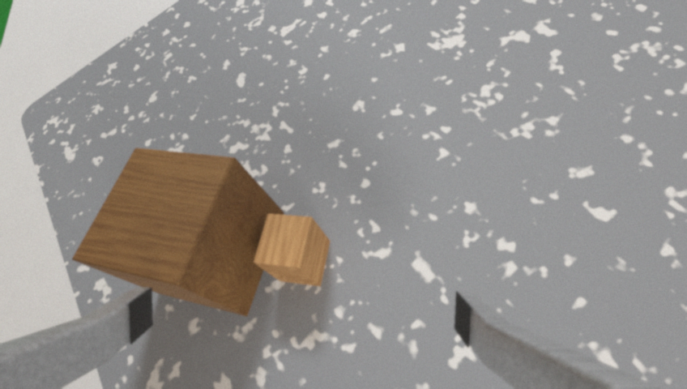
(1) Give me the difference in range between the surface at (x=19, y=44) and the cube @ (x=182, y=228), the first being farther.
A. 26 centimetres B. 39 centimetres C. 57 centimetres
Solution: A.
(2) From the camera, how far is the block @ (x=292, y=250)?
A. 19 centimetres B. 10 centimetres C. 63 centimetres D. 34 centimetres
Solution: A.
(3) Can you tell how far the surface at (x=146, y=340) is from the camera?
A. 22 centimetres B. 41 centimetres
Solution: A.
